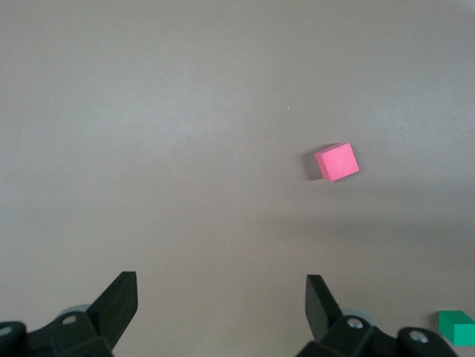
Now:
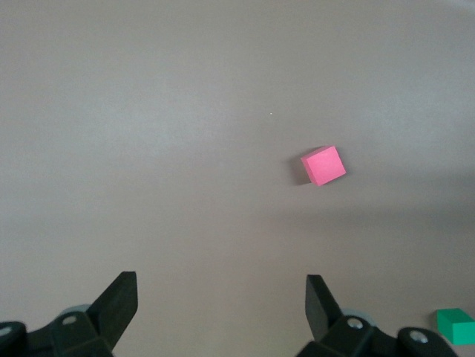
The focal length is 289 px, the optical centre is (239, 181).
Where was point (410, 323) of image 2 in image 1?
[411, 324]
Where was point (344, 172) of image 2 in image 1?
[357, 169]
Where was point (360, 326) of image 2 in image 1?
on the gripper
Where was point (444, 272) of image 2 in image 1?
[448, 274]
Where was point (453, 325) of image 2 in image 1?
[455, 326]
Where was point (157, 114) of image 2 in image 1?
[176, 102]
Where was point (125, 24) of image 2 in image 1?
[149, 12]
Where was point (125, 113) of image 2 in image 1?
[145, 99]
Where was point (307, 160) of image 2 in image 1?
[321, 155]
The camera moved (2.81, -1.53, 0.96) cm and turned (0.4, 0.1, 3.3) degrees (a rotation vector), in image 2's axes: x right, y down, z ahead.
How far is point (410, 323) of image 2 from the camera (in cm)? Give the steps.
Match in image 1: (411, 324)
Lens distortion: small
Without the rotation = (411, 324) rotated by (-0.4, -0.1, -3.3) degrees = (419, 316)
Parallax in x = 419 - 410 = 9 px, too small to triangulate
Depth by eye ≈ 65.0 cm
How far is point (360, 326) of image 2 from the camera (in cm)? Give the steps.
Match in image 1: it moves with the camera, so can't triangulate
Depth by eye ≈ 10.2 cm
